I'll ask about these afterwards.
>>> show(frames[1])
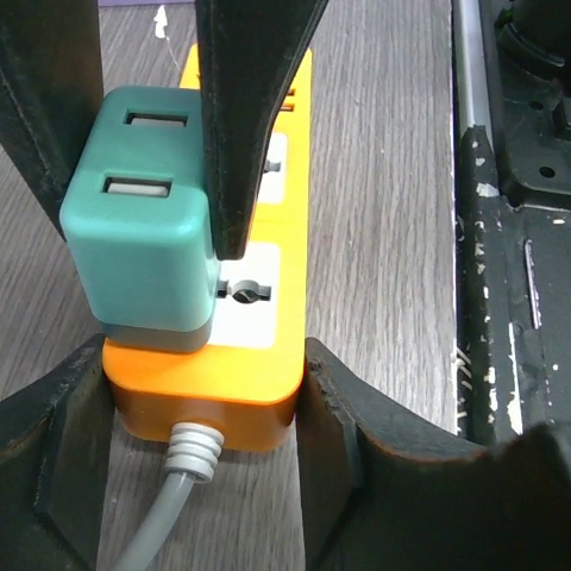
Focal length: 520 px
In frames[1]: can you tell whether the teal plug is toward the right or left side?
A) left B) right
A
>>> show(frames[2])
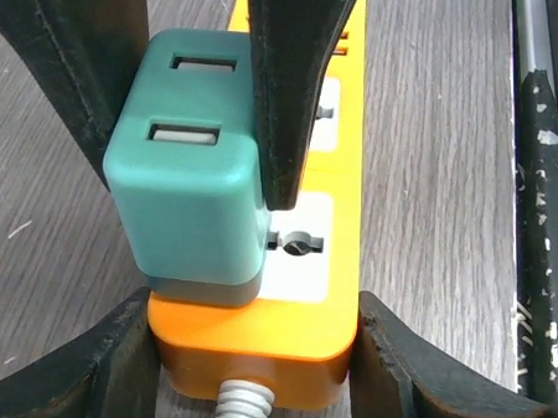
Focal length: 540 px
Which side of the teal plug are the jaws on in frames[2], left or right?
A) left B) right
B
